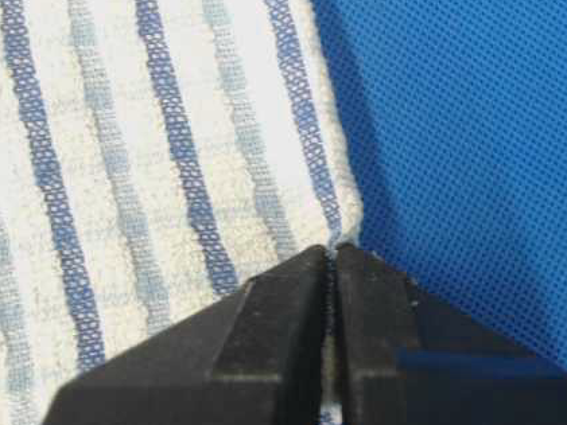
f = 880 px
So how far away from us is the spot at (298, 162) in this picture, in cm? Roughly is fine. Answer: Roughly 18 centimeters from the viewpoint.
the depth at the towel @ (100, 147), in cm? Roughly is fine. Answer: Maybe 18 centimeters.
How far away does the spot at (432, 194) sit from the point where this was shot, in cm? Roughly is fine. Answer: Depth: 17 centimeters.
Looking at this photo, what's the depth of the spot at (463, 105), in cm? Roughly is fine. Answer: Maybe 17 centimeters.
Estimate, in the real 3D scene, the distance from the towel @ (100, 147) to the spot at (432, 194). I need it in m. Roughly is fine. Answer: Roughly 0.07 meters.
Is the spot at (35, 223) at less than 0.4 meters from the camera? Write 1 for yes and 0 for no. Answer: 1
